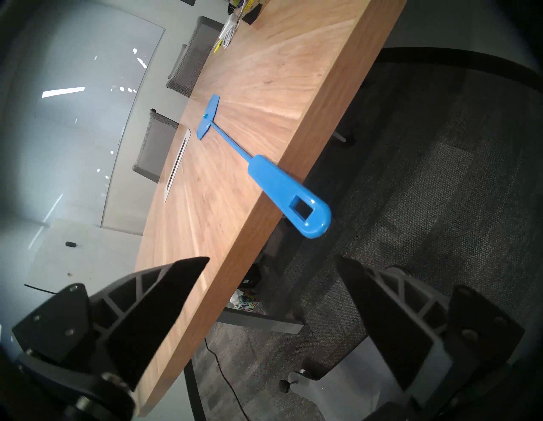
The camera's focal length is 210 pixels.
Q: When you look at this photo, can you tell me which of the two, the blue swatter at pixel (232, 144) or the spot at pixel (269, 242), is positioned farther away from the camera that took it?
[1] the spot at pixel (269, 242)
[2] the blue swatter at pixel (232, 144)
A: [1]
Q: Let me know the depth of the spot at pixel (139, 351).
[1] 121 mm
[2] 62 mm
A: [2]
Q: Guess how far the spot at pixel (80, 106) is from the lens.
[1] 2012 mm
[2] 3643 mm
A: [1]
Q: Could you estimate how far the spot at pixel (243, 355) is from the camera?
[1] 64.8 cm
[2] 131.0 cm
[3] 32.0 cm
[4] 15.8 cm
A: [2]
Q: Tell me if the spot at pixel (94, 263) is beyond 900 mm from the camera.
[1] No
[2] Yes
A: [2]
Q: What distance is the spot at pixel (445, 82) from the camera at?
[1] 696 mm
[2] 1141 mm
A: [1]
